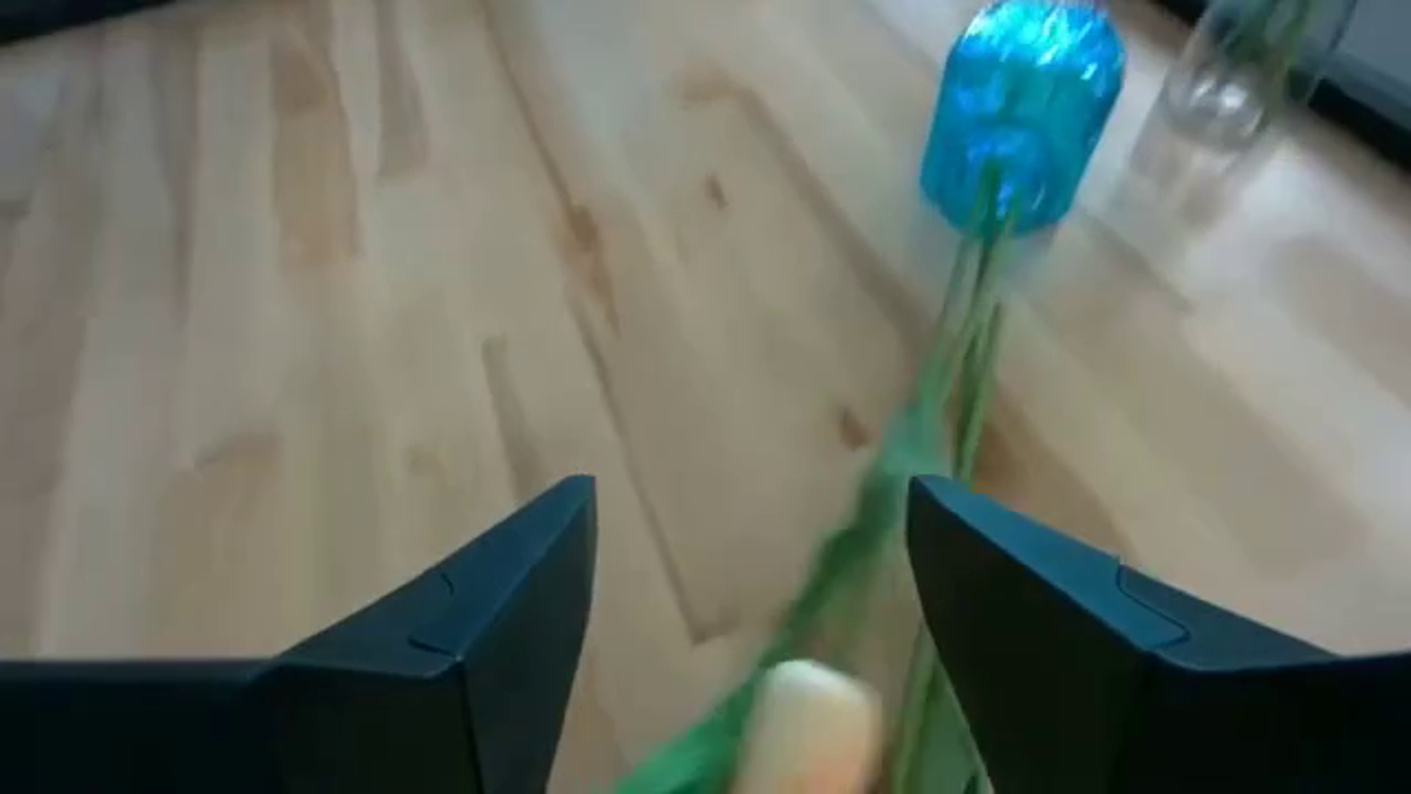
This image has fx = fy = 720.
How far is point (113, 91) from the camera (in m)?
0.457
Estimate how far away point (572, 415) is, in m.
0.286
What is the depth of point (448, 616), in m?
0.064
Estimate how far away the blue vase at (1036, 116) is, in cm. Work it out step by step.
Actual span ≈ 6.5 cm
Opposite edges: (939, 94), (1102, 132)
Span in the image = √((1102 − 939)² + (132 − 94)²) = 167 px
Distance = focal length × actual span ÷ span in the image = 720 × 6.5 ÷ 167 = 28.0 cm
